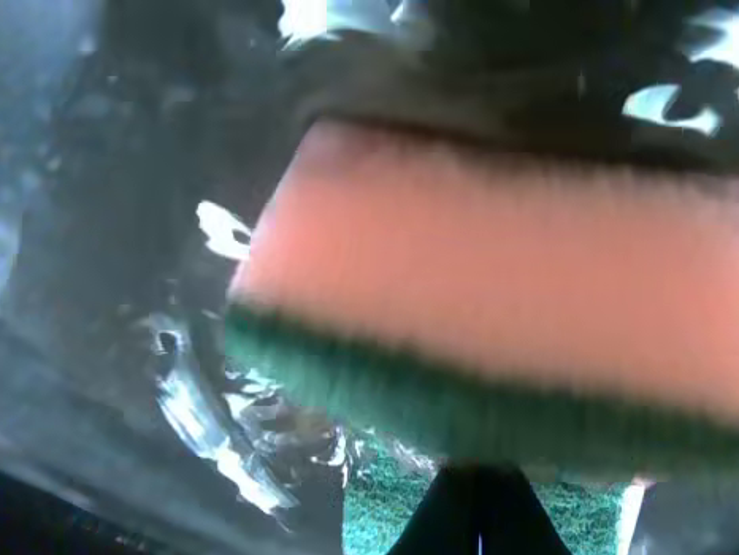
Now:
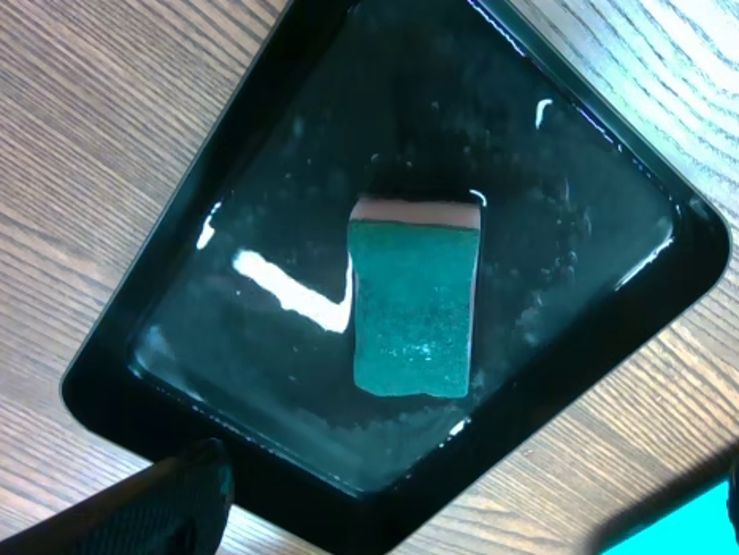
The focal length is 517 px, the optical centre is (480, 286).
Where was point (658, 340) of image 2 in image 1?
out of view
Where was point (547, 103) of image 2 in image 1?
out of view
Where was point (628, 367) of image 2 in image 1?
out of view
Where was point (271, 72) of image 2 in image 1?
out of view
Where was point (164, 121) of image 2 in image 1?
out of view
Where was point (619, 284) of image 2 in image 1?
out of view
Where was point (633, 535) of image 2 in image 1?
out of view
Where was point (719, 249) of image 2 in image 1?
out of view
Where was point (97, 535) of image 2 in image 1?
on the gripper
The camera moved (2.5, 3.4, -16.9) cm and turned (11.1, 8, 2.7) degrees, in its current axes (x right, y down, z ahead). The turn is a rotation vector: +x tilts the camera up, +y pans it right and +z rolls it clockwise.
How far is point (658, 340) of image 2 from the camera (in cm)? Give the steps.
Same point in image 1: out of view, so can't triangulate
Estimated depth ~ 27.3 cm
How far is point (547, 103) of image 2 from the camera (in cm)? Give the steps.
Same point in image 1: out of view, so can't triangulate
Estimated depth ~ 21.4 cm
